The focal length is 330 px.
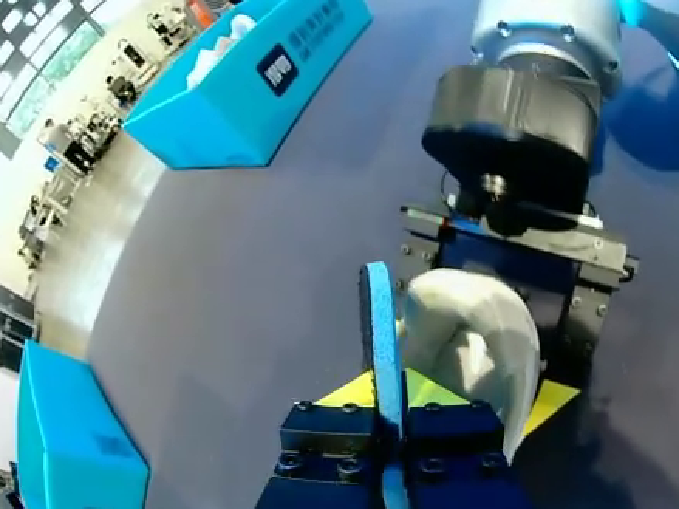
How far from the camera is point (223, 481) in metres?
0.237

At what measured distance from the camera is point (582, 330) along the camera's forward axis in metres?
0.116

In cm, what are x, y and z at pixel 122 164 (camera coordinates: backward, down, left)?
(-396.3, -126.3, 328.3)

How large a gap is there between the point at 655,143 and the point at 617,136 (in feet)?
0.131

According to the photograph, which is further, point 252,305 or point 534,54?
point 252,305

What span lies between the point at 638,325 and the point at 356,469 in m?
0.203

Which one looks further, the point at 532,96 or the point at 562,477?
the point at 562,477

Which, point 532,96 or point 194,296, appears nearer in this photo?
point 532,96

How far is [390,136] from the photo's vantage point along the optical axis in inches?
12.52

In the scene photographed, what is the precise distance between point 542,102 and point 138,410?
0.482 metres

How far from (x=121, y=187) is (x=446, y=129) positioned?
448.8 centimetres

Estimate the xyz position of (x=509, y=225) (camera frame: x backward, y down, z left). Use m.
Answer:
(-0.138, -0.014, -0.079)

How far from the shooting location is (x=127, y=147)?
168.97 inches

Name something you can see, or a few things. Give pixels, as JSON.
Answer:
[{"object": "blue insole", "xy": [378, 333]}]

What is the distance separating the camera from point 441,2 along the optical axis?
1.413ft

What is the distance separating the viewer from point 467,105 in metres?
0.093

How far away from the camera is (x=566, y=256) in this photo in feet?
0.394

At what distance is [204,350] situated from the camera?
31.2 centimetres
